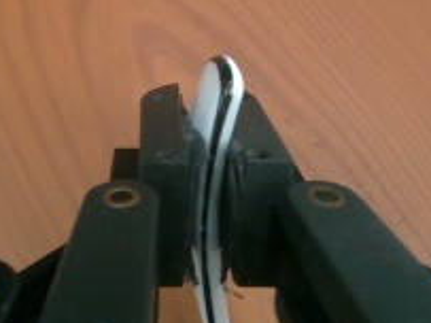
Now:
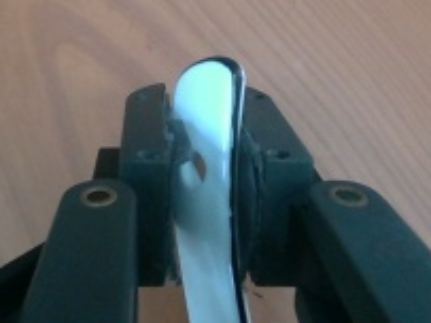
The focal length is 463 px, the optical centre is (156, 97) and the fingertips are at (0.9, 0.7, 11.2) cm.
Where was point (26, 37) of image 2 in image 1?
[130, 48]
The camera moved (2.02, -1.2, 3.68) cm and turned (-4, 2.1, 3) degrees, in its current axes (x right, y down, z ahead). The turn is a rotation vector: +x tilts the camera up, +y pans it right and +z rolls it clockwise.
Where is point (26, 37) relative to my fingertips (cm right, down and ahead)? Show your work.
In image 1: (130, 48)
Lens distortion: small
With the camera's turn undone = (130, 48) rotated by (4, -2.1, -3) degrees = (109, 17)
Shift in x = 109 − 26 = 83 px
Pixels from centre = 109 − 156 = -47 px
Depth = (focal length × move right − pixels from centre × move ahead) / shift = (463 × 2.02 − (-47) × 3.68) / 83 = (935.26 − (-172.96)) / 83 = 1108.22 / 83 = 13.4 cm
Right of the camera = (x − centre x) × depth / focal length = (26 − 156) × 13.4 / 463 = -3.8 cm
Down from the camera = (y − centre y) × depth / focal length = (37 − 97) × 13.4 / 463 = -1.7 cm
Offset = (right, down, depth) − fingertips = (-3.8, -1.7, 13.4) − (0.9, 0.7, 11.2) = (-4.7, -2.4, 2.2) cm
Between the fingers? no
